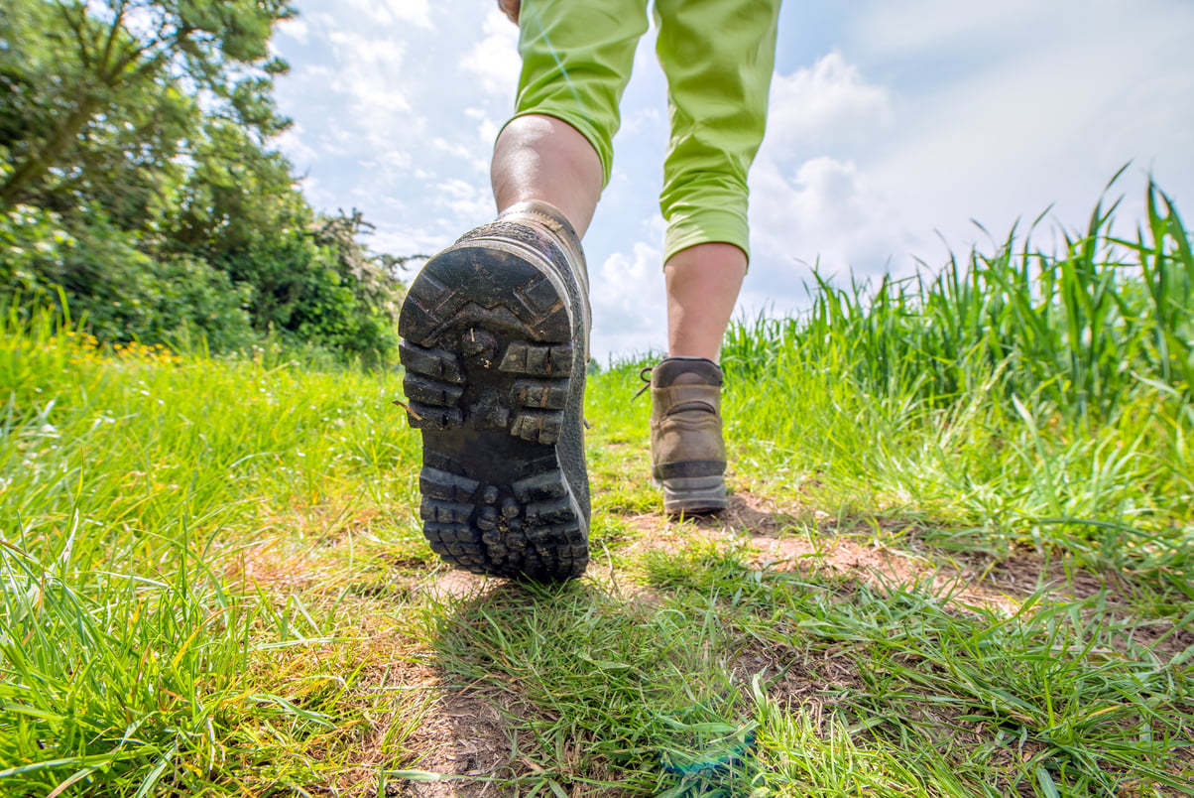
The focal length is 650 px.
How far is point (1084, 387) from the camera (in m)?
0.917
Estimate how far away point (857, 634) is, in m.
0.490
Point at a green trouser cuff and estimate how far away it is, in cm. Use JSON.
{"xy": [707, 228], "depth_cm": 76.2}
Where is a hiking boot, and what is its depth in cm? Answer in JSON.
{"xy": [502, 395], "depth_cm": 47.4}
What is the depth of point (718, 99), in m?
0.766
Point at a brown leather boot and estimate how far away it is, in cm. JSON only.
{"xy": [688, 435], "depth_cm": 76.1}
